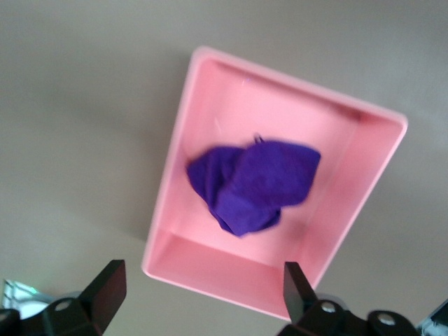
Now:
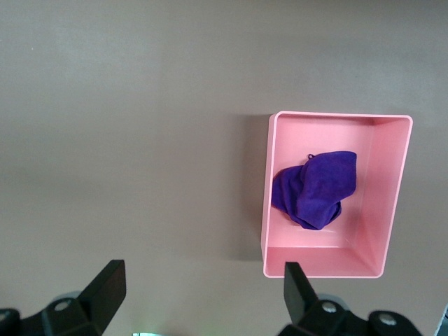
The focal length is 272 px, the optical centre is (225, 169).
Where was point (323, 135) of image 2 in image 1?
[283, 114]
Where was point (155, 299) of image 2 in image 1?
[35, 251]
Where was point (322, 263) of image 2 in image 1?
[230, 277]
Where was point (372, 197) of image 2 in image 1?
[322, 217]
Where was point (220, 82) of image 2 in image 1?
out of view
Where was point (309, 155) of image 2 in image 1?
[257, 136]
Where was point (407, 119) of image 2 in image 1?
[400, 125]
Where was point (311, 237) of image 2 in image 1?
[233, 240]
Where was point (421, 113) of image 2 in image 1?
[431, 124]
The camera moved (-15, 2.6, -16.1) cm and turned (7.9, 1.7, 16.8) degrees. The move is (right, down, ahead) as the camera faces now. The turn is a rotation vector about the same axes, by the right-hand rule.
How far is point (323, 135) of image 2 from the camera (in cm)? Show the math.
Match in image 1: (283, 114)
Lens distortion: small
Corrected for the turn = (283, 114) rotated by (-7.9, -1.7, -16.8) degrees = (261, 139)
Parallax in x = 261 - 323 = -62 px
Pixels from centre = 261 - 225 = 36 px
Depth = (focal length * move right - pixels from centre * move ahead) / parallax = (272 * (-15) - 36 * (-16.1)) / (-62) = (-4080 - (-579.6)) / (-62) = -3500.4 / (-62) = 56.5 cm
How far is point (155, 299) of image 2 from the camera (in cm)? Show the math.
Match in image 1: (35, 251)
Lens distortion: small
Corrected for the turn = (35, 251) rotated by (-7.9, -1.7, -16.8) degrees = (50, 355)
Parallax in x = 50 - 155 = -105 px
Pixels from centre = 50 - 225 = -175 px
Depth = (focal length * move right - pixels from centre * move ahead) / parallax = (272 * (-15) - (-175) * (-16.1)) / (-105) = (-4080 - 2817.5) / (-105) = -6897.5 / (-105) = 65.7 cm
